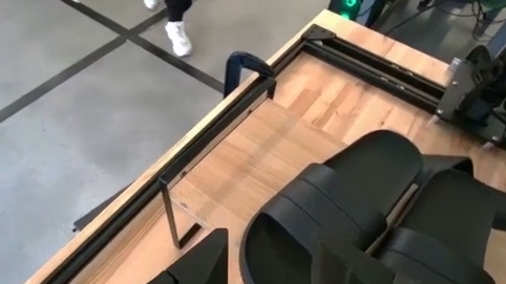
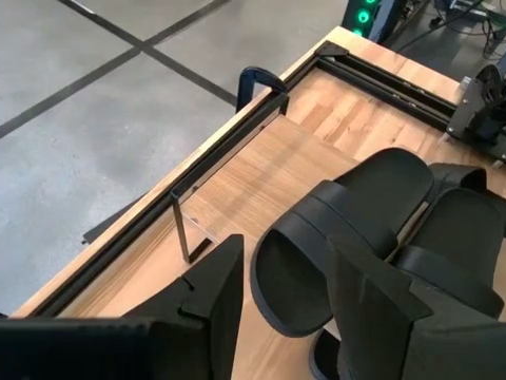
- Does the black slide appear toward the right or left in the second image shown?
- right
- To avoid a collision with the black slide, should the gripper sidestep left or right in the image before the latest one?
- left
